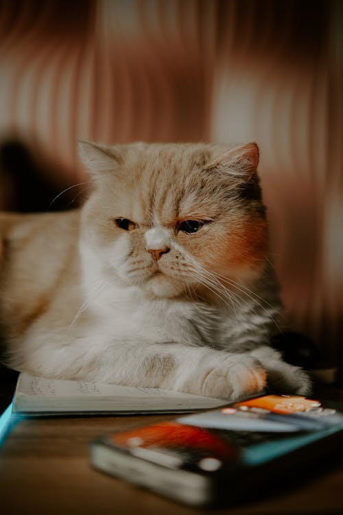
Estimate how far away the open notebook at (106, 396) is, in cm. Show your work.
Edges: (16, 384), (220, 406)
Physical size ≈ 10.6 cm
Size in pixels = √((220 - 16)² + (406 - 384)²) = 205 px
Focal length ≈ 1210 px
Distance = focal length × physical size / size in pixels = 1210 × 10.6 / 205 = 62.6 cm
